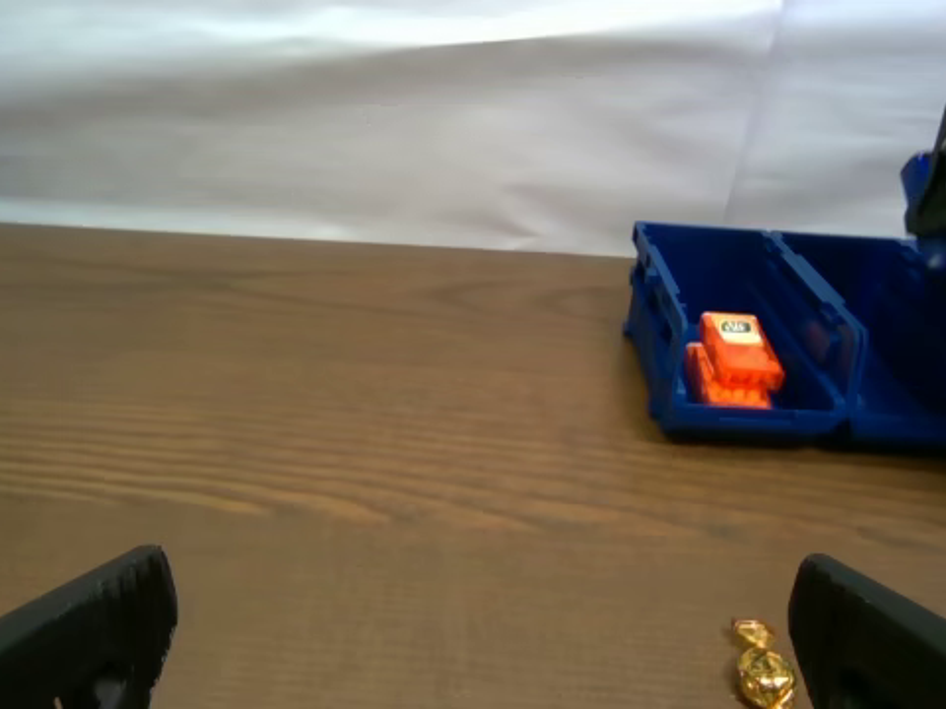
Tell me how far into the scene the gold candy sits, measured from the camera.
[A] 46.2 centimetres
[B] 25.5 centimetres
[B]
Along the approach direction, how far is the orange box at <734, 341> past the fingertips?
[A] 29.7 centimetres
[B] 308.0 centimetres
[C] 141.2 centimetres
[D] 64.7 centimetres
[A]
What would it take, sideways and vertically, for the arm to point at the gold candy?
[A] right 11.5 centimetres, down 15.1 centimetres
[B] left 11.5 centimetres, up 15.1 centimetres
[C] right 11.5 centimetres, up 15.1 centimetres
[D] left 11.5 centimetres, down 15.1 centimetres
[A]
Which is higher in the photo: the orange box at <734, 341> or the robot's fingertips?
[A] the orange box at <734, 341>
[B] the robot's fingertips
[A]
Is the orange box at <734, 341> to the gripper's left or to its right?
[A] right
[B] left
[A]
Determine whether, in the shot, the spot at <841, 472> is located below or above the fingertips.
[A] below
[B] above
[B]
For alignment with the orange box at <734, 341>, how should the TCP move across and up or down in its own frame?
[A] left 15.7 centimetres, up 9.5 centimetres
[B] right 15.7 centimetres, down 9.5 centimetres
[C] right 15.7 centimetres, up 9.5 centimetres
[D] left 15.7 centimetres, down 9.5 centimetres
[B]
